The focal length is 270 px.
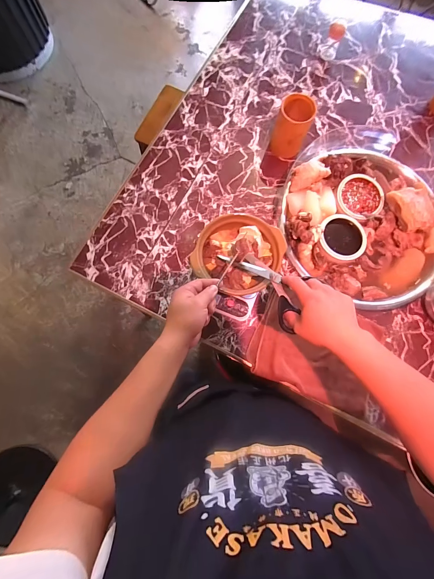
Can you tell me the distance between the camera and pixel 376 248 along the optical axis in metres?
0.714

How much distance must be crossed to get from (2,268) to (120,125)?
111.7 centimetres

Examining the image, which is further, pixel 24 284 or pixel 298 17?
pixel 24 284

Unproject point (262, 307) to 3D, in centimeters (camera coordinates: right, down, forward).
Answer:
(11.0, 4.4, 65.3)

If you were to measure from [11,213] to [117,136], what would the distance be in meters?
0.785

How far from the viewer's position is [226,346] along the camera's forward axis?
0.634 m

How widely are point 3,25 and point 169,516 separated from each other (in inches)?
96.53

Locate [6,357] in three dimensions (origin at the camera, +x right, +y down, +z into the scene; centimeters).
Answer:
(-108.6, 34.9, 140.6)

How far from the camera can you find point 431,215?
0.665 m

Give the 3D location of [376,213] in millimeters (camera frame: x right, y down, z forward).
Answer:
(419, -199, 712)

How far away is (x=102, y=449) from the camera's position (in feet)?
1.122

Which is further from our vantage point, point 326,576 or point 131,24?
point 131,24

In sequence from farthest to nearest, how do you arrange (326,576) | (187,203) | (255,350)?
(187,203) → (255,350) → (326,576)

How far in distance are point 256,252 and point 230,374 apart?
63.4cm

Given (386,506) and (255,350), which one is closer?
(386,506)

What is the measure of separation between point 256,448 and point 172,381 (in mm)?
169

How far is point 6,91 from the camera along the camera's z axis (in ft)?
5.676

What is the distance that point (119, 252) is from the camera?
2.208ft

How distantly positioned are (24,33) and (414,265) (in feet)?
7.935

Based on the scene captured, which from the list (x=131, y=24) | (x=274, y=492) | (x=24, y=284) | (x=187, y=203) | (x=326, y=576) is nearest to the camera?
(x=326, y=576)

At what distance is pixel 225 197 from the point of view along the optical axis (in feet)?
2.342

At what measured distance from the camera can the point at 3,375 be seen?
54.59 inches

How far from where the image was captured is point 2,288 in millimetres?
1418
